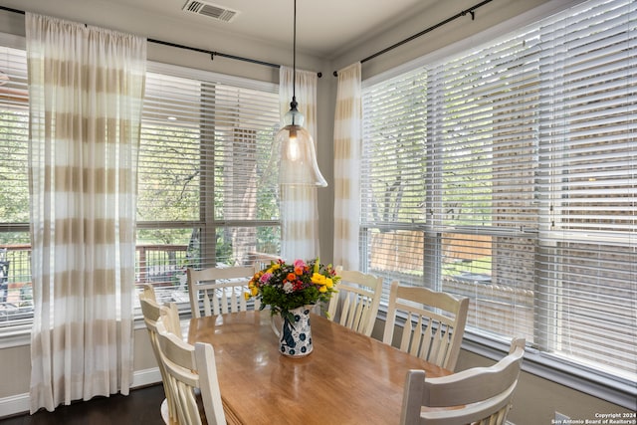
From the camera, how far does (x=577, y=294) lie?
6.68 ft

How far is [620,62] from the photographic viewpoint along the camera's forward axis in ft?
6.15

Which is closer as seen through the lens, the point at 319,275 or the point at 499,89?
the point at 319,275

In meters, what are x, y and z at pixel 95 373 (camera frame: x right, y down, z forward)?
(-1.54, 1.11, 2.72)

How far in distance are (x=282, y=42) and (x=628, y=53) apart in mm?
2553

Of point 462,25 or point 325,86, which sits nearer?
point 462,25

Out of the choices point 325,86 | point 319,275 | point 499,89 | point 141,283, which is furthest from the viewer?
point 325,86

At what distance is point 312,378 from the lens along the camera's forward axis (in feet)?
4.92

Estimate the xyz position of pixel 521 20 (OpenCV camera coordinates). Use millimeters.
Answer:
(1157, -1097, 2250)

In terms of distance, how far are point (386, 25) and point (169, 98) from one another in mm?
1826

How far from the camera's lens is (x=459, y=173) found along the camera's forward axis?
263cm

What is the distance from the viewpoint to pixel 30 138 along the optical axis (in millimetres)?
2537

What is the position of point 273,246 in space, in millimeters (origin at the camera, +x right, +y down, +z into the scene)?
(-415, 310, 3605)

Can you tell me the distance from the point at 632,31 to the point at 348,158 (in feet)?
6.68

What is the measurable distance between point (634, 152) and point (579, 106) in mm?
360

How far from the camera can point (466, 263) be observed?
8.57ft

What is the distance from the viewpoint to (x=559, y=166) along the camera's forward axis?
2.11m

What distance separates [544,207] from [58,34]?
10.5ft

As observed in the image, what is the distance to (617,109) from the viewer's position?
188 centimetres

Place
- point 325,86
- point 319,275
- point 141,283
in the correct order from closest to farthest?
point 319,275
point 141,283
point 325,86

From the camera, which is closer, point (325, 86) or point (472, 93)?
point (472, 93)

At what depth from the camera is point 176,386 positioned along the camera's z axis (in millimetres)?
1154

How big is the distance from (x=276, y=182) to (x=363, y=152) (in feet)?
5.61
